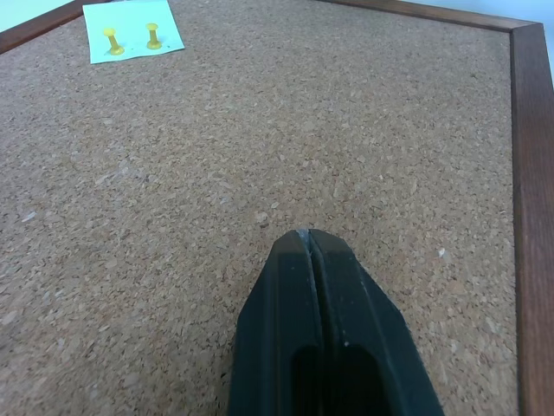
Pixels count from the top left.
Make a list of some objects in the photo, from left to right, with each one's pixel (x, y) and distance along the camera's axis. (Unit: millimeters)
yellow push pin: [115, 49], 187 mm
light green sticky note: [129, 19], 213 mm
yellow push pin: [153, 43], 191 mm
framed cork board: [532, 95], 161 mm

